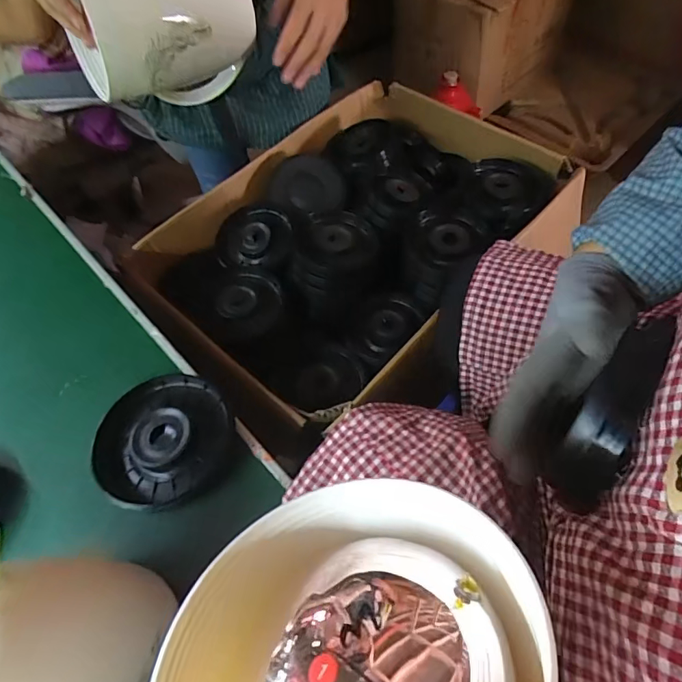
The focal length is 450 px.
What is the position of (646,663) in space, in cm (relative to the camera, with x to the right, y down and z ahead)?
(13.5, 14.1, 19.5)

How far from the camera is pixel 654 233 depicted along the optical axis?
0.999 feet

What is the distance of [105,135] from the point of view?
1.110 metres

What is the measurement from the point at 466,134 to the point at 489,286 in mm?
516

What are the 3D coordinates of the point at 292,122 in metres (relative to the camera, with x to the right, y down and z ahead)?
(-0.094, -0.435, 0.894)

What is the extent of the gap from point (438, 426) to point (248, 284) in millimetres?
418

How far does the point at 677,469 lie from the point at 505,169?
730 mm

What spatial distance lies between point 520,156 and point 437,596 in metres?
0.858

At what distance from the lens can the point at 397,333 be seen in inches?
29.08

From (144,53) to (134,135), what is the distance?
0.759 m

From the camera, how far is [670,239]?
303mm

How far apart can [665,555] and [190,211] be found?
783mm

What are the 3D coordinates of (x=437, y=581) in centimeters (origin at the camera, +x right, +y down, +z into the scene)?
(4.9, 11.9, 22.8)

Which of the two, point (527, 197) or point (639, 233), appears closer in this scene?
point (639, 233)

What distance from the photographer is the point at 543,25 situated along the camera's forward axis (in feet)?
6.288

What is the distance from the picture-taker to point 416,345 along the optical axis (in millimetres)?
612

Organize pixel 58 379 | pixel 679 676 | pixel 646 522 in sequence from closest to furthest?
pixel 679 676
pixel 646 522
pixel 58 379

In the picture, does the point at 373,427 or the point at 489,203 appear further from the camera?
the point at 489,203

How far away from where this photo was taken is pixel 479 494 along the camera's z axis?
0.365m

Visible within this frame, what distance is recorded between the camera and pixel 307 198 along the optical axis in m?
0.838

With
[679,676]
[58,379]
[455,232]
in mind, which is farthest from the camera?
[455,232]

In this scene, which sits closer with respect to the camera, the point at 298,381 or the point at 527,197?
the point at 298,381

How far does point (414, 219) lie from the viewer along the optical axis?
0.765 m
